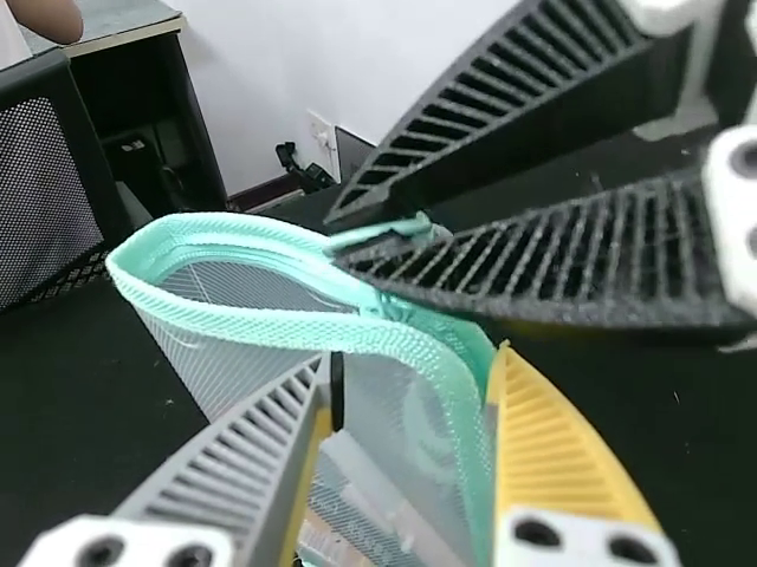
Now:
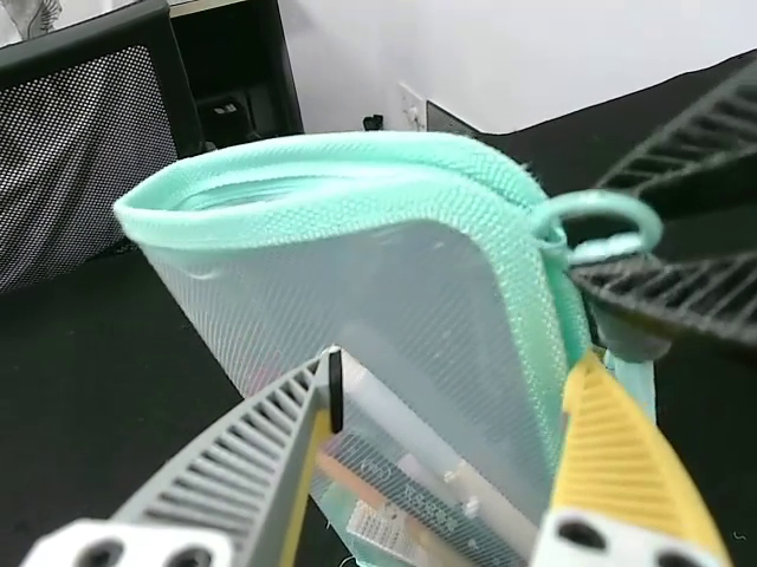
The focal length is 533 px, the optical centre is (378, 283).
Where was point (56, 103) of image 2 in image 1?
out of view
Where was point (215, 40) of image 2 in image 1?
[116, 78]
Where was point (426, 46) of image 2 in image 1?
[329, 75]
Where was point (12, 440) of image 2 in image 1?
out of view
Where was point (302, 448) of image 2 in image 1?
on the gripper
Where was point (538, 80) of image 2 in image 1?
hidden
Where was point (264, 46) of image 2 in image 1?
[167, 82]
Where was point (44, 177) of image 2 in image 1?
out of view
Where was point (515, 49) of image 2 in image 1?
[411, 76]
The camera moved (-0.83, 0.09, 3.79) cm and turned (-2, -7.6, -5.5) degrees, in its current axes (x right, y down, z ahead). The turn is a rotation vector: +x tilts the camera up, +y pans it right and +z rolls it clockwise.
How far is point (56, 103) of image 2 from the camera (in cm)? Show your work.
Match in image 1: out of view, so can't triangulate
Estimated depth ~ 52.9 cm
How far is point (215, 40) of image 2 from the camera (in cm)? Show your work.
Match in image 1: (116, 78)
Lens distortion: small
Corrected for the turn = (116, 78) rotated by (2, 7.6, 5.5) degrees = (216, 47)
Shift in y = 47 - 40 = 7 px, too small to triangulate
Estimated depth ~ 129.5 cm
